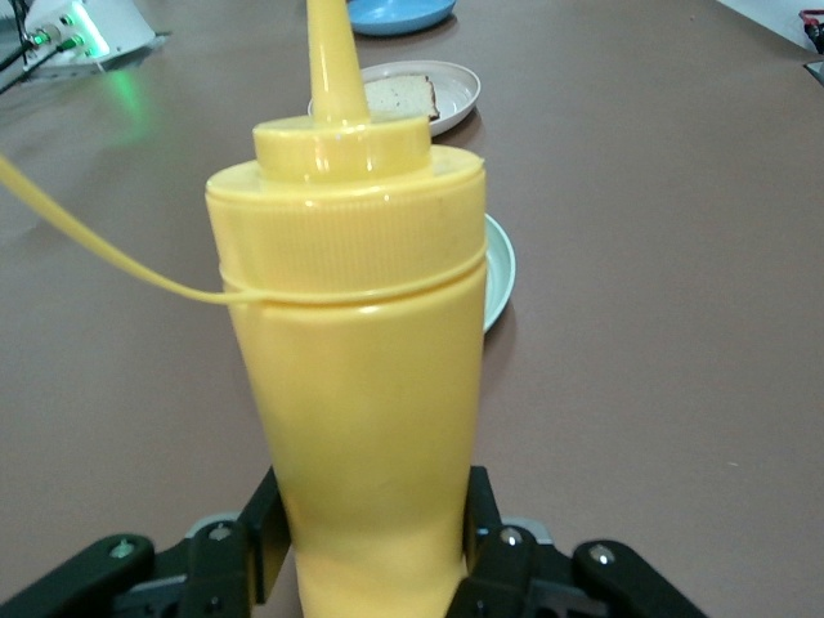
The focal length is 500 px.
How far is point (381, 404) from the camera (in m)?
0.094
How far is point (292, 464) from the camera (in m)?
0.108
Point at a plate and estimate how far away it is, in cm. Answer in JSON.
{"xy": [498, 247], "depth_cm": 36.1}
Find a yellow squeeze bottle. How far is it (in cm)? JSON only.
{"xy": [353, 219], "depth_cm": 7.9}
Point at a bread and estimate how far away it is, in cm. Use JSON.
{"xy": [404, 95], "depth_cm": 57.9}
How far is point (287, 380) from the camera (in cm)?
9.3
